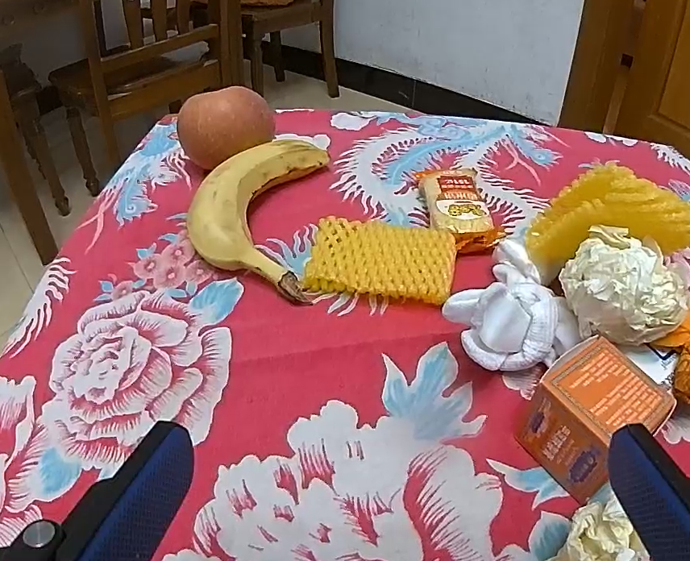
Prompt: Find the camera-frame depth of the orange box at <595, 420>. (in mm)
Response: It's roughly 168 mm from the lens.

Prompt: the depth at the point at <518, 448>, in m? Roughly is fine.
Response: That's 0.21 m.

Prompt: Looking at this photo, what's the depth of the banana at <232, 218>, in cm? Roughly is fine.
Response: Its depth is about 30 cm.

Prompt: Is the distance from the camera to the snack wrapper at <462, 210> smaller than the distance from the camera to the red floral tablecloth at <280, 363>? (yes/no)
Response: no

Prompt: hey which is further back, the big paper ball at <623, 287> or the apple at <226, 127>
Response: I think the apple.

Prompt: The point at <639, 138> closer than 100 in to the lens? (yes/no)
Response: yes

